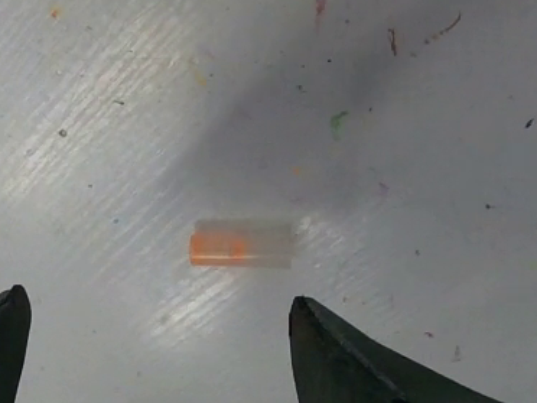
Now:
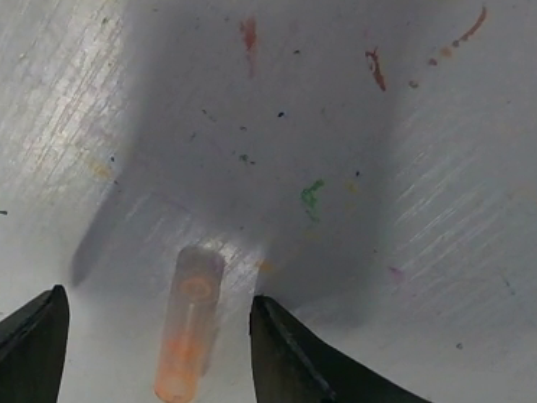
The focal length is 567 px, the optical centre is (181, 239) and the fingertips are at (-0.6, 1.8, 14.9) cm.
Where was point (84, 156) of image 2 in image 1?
[192, 69]
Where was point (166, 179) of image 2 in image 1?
[244, 95]
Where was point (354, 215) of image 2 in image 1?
[362, 140]
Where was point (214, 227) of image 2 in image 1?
[269, 134]
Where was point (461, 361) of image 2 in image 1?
[417, 265]
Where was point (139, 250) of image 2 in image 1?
[212, 146]
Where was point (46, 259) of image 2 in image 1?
[142, 144]
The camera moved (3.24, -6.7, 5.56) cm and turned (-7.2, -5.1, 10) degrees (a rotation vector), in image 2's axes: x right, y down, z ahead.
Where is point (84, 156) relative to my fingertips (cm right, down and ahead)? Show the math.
Match in image 1: (192, 69)
Lens distortion: small
Without the rotation = (192, 69) rotated by (7.2, 5.1, -10) degrees = (207, -16)
Disparity in y = -16 - 156 = -172 px
Pixels from centre = -16 - 239 = -255 px
Depth = (focal length · move down - pixels from centre · move ahead) / disparity = (567 · (-6.7) - (-255) · 5.56) / (-172) = (-3798.9 - (-1417.8)) / (-172) = -2381.1 / (-172) = 13.8 cm
Right of the camera = (x - centre x) · depth / focal length = (84 - 181) · 13.8 / 567 = -2.4 cm
Down from the camera = (y - centre y) · depth / focal length = (156 - 239) · 13.8 / 567 = -2.0 cm
Offset = (right, down, depth) - fingertips = (-2.4, -2.0, 13.8) - (-0.6, 1.8, 14.9) = (-1.8, -3.8, -1.1) cm
Between the fingers? no
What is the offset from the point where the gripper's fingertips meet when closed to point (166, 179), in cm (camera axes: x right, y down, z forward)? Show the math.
Match in image 1: (244, 95)
Lens distortion: small
Without the rotation = (244, 95) rotated by (7.2, 5.1, -10) degrees = (265, 0)
Disparity in y = 0 - 179 = -179 px
Pixels from centre = 0 - 239 = -239 px
Depth = (focal length · move down - pixels from centre · move ahead) / disparity = (567 · (-6.7) - (-239) · 5.56) / (-179) = (-3798.9 - (-1328.84)) / (-179) = -2470.06 / (-179) = 13.8 cm
Right of the camera = (x - centre x) · depth / focal length = (166 - 181) · 13.8 / 567 = -0.4 cm
Down from the camera = (y - centre y) · depth / focal length = (179 - 239) · 13.8 / 567 = -1.5 cm
Offset = (right, down, depth) - fingertips = (-0.4, -1.5, 13.8) - (-0.6, 1.8, 14.9) = (0.2, -3.3, -1.1) cm
Between the fingers? no
